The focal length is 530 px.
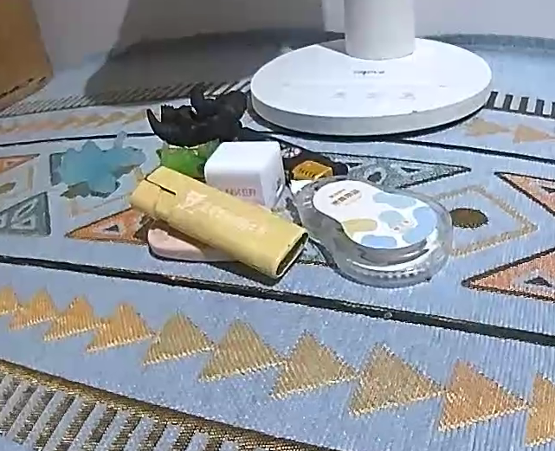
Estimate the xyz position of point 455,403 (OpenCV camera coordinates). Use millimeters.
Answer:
(53, 53, 147)

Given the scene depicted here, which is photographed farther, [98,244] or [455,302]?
[98,244]

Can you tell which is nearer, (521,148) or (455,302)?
(455,302)

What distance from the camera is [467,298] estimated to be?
0.182 m

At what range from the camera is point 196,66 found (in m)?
0.455

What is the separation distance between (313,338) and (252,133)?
0.473 ft

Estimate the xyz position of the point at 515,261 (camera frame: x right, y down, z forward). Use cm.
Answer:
(9.2, 1.2, 19.4)

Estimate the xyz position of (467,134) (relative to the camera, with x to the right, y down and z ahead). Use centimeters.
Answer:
(10.4, -5.4, 28.5)

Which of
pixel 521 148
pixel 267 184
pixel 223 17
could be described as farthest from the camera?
pixel 223 17

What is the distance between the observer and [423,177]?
25.3cm

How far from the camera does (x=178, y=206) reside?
0.220m

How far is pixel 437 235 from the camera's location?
19.7 cm

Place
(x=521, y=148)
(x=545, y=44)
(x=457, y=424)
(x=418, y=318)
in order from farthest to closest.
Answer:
1. (x=545, y=44)
2. (x=521, y=148)
3. (x=418, y=318)
4. (x=457, y=424)

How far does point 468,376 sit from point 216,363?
0.084 metres

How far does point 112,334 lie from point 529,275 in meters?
0.163

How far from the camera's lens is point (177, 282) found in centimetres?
21.8

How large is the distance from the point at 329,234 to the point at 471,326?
0.218 ft

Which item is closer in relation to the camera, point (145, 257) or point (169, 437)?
point (169, 437)

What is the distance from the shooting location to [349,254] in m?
0.199

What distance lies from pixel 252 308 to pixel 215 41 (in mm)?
359

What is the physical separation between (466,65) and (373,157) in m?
0.116

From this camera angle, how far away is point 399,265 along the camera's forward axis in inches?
7.54

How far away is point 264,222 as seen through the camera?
0.207m
